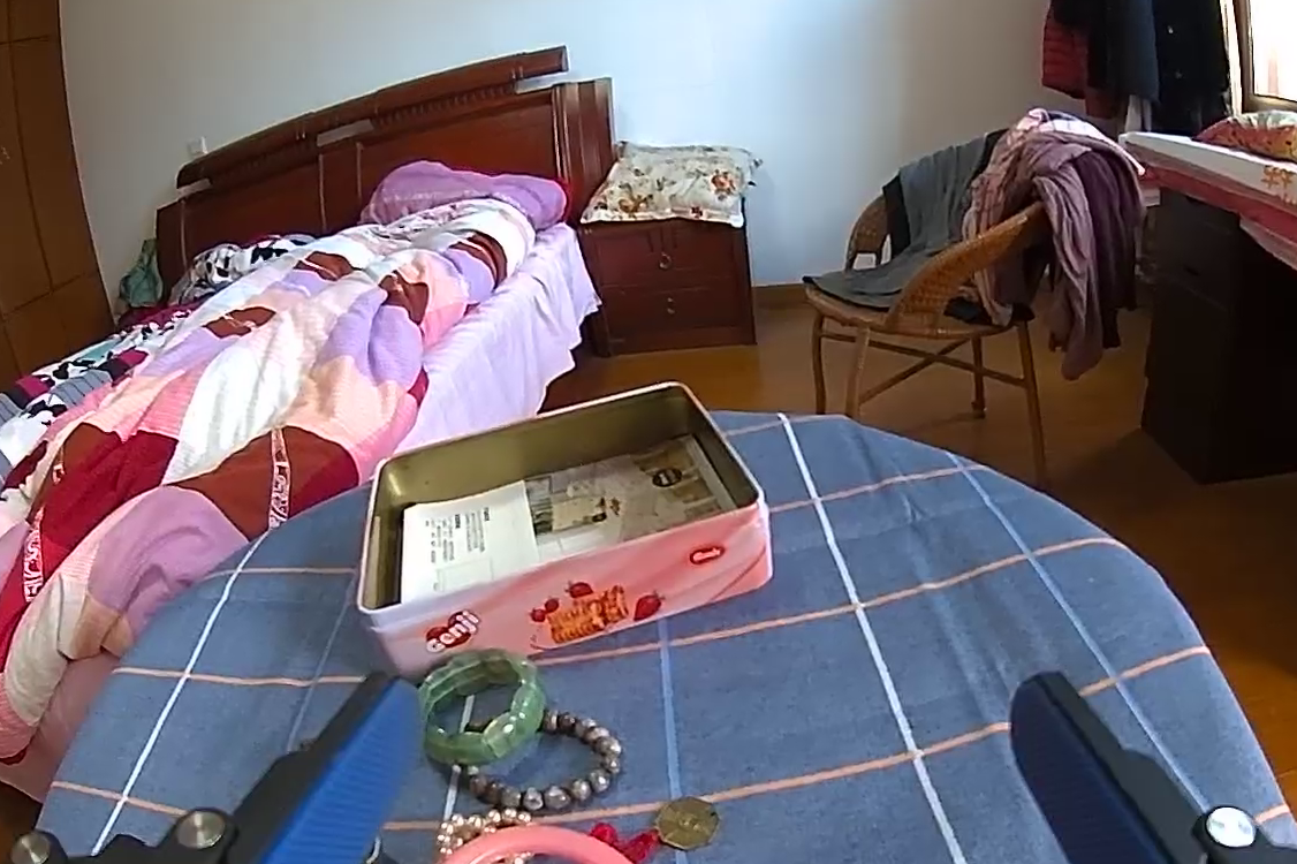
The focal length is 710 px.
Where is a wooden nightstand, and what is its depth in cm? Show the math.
Position in the image: (670, 281)
Edges: (662, 221), (672, 348)
Size in pixels = sqrt((672 - 662)^2 + (348 - 221)^2) = 127 px
Actual size ≈ 41.9 cm
Distance from the camera = focal length * actual size / size in pixels = 710 * 41.9 / 127 = 234.2 cm
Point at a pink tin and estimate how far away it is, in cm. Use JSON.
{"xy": [574, 598], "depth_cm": 31.2}
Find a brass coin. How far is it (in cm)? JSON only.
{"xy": [689, 821], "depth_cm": 23.5}
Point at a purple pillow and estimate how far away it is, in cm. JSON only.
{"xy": [415, 188], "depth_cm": 197.7}
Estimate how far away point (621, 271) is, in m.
2.194
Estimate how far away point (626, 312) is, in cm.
226.1
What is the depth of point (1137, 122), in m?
1.621
